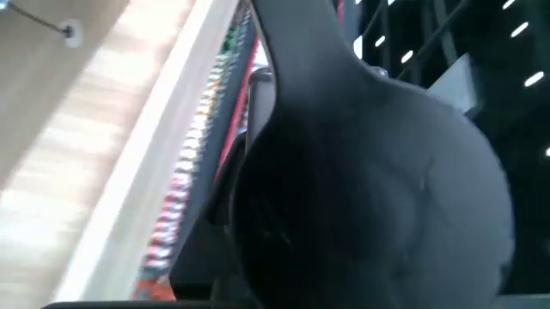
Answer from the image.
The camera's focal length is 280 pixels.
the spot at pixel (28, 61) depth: 48cm
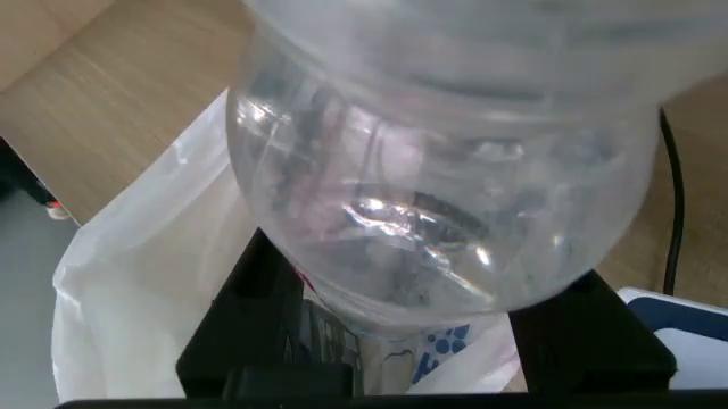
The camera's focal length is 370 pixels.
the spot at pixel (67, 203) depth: 36cm
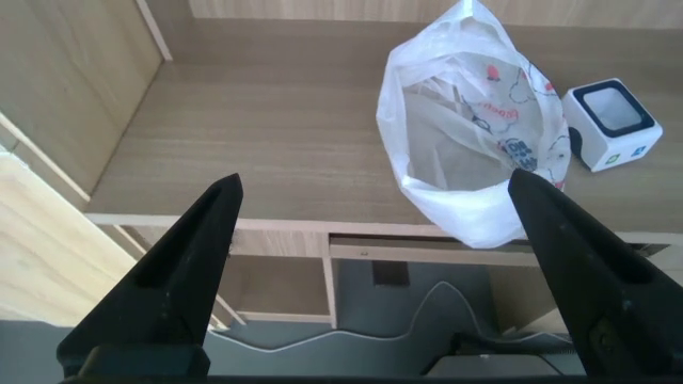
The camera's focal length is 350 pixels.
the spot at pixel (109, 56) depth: 51cm
